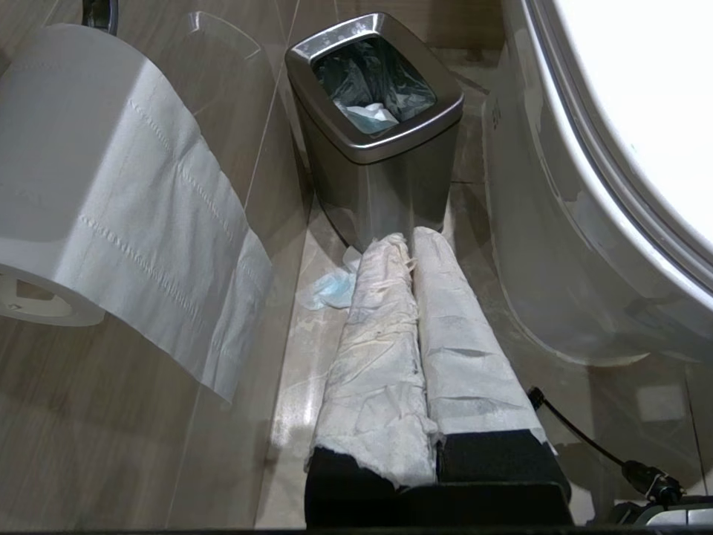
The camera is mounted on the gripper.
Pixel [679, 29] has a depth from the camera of three hundred eighty-four millimetres.
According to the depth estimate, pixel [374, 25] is six hundred eighty-four millimetres from the camera.
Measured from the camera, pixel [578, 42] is three hundred eighty-three millimetres away.
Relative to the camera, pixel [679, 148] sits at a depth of three hundred forty millimetres.
